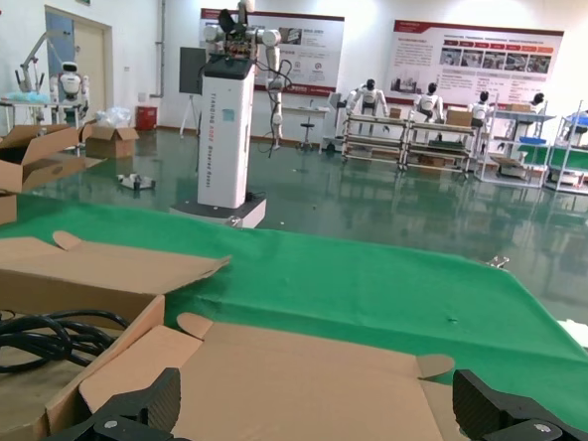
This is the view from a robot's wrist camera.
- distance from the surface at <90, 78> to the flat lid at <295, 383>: 695 cm.
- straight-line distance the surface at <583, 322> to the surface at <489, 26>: 510 cm.
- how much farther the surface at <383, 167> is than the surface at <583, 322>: 372 cm.
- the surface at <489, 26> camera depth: 582 cm.
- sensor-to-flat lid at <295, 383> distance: 39 cm.
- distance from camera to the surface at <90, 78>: 605 cm.
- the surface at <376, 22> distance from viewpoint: 611 cm.
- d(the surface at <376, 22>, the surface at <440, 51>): 109 cm.
